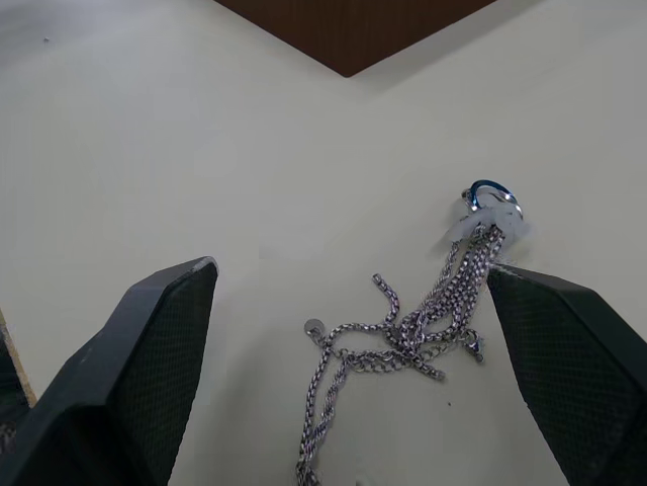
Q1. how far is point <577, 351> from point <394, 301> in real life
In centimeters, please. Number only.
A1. 6.2

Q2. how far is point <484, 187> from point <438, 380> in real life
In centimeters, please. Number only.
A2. 7.1

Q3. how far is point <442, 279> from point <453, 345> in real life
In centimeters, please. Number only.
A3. 2.2

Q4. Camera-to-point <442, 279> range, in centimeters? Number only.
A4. 13.0

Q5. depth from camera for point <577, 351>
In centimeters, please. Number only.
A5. 6.7

